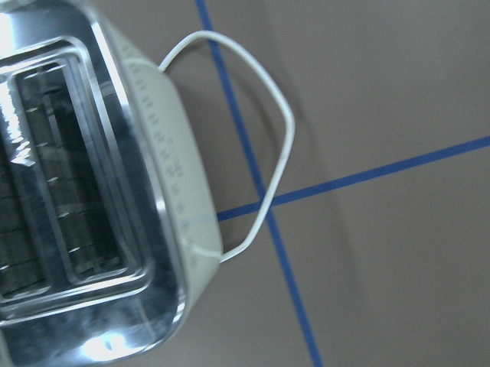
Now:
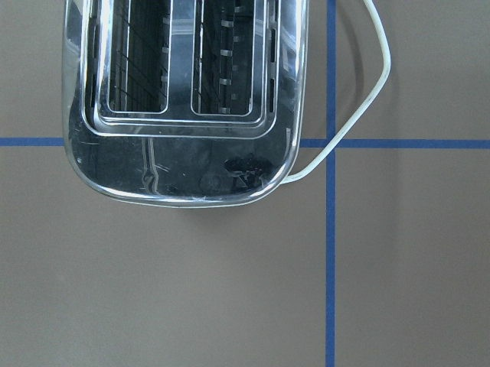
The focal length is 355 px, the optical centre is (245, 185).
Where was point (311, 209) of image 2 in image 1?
[267, 272]
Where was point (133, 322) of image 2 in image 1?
out of view
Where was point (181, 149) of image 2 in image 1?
[77, 320]
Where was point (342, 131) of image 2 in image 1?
[269, 192]
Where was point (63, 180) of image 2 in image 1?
hidden
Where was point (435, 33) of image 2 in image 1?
[331, 66]
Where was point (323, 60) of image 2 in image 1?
[233, 127]
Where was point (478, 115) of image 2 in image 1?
[399, 132]
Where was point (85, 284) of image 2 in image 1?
out of view
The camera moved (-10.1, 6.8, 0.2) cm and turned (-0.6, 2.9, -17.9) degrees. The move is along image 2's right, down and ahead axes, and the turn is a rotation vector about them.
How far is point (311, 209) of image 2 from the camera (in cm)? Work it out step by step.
In image 1: (267, 272)
Lens distortion: small
With the camera's turn undone = (267, 272) rotated by (0.6, -2.9, 17.9) degrees = (222, 268)
Disparity in x = 222 - 311 = -89 px
Pixels from centre = 222 - 245 = -23 px
Depth = (focal length * move right - pixels from centre * move ahead) / disparity = (355 * (-10.1) - (-23) * 0.2) / (-89) = (-3585.5 - (-4.6)) / (-89) = -3580.9 / (-89) = 40.2 cm
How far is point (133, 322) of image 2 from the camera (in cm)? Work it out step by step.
In image 1: out of view, so can't triangulate
Depth by eye ~ 40.5 cm
